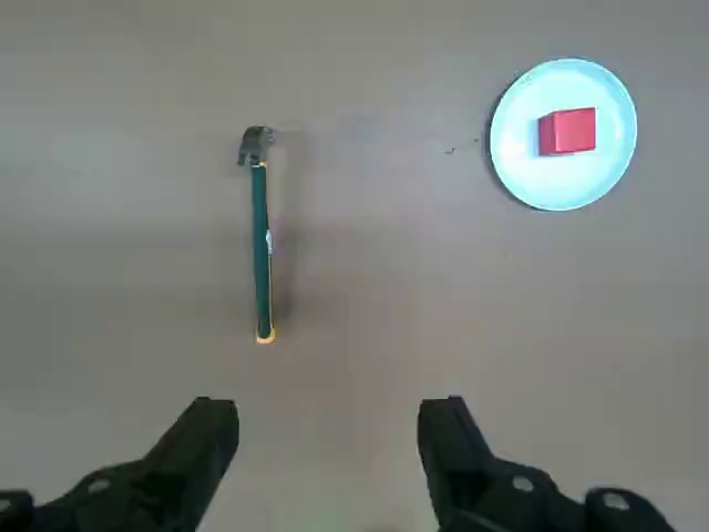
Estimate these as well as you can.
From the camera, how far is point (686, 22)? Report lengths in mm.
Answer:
roughly 533 millimetres
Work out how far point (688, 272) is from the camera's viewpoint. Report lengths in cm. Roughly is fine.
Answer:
roughly 59 centimetres
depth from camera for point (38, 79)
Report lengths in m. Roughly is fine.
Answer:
roughly 0.55 metres
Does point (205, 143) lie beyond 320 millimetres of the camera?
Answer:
yep
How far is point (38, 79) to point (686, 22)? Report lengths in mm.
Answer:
roughly 829 millimetres
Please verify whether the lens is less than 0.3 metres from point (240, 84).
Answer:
nope
